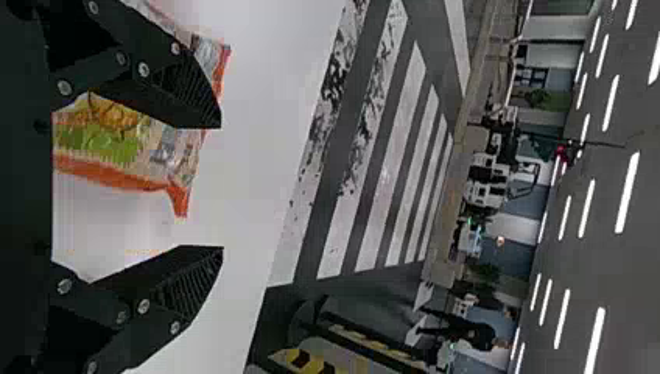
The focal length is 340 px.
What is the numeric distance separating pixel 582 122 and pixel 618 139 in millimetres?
4151

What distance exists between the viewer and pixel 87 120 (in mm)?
211

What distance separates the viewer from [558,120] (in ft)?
41.195

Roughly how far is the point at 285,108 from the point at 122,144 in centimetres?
27.7

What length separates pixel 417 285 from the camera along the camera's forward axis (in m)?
6.078

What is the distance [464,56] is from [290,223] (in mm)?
4772

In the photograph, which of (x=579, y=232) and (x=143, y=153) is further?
(x=579, y=232)

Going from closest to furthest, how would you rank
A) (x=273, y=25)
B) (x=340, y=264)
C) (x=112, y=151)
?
1. (x=112, y=151)
2. (x=273, y=25)
3. (x=340, y=264)

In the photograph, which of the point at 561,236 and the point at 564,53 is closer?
the point at 561,236

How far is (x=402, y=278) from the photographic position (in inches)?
190.78

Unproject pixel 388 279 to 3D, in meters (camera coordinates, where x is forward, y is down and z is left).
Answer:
(4.209, 1.173, -0.660)

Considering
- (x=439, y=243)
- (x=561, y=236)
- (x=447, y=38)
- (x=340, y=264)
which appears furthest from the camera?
(x=561, y=236)

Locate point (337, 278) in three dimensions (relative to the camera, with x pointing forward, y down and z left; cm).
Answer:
(274.9, 75.3, -1.4)

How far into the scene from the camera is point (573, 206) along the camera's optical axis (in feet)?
28.031

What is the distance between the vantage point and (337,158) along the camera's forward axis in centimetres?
230.4

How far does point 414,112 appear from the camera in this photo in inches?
144.32

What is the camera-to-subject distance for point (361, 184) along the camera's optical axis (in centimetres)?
279.5

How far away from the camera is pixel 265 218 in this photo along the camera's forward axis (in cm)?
49.7

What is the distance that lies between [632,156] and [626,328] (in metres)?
2.684

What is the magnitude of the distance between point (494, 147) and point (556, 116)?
6151mm

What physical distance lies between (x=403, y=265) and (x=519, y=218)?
989.7cm

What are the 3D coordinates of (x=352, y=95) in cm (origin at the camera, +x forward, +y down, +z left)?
(231.0, -61.3, -11.8)

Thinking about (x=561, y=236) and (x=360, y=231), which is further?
(x=561, y=236)
